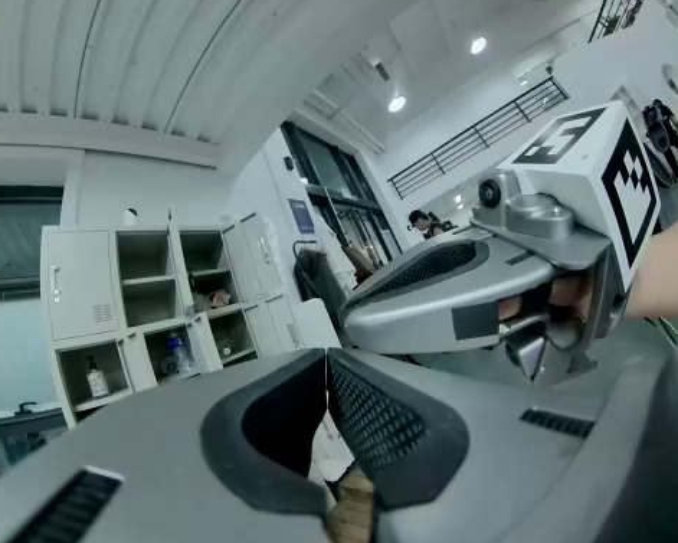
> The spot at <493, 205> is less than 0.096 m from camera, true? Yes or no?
no
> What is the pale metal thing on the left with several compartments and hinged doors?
A set of lockers
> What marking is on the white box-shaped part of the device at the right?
It has black and white square, pixel-like marker patterns on its faces.
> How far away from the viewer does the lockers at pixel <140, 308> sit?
approximately 0.983 m
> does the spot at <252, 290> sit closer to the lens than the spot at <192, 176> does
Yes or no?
yes
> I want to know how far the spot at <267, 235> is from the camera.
approximately 1.100 m
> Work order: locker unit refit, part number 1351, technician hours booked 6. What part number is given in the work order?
1351
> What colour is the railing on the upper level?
The railing on the upper level is black.
